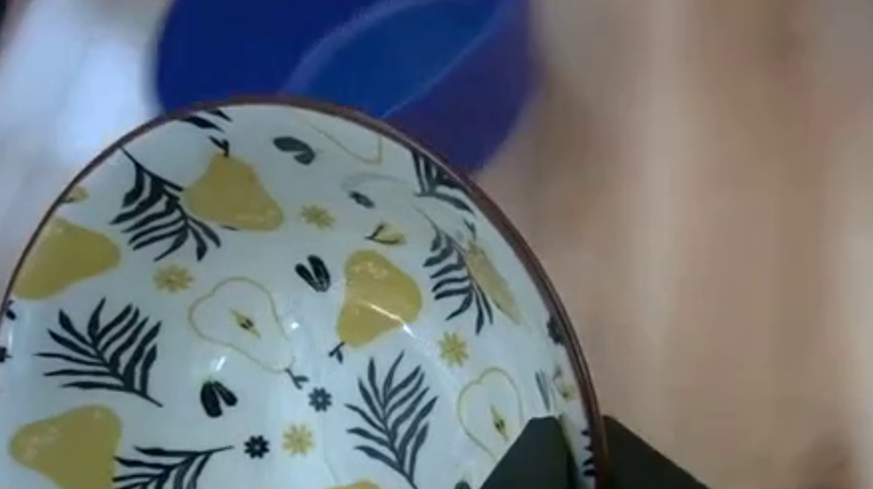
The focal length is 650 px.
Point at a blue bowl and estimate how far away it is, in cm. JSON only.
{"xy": [402, 46], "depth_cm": 22.7}
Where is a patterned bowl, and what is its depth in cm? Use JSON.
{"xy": [287, 352], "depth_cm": 14.2}
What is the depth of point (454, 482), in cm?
12.7
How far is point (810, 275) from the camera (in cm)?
15.1
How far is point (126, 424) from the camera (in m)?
0.137
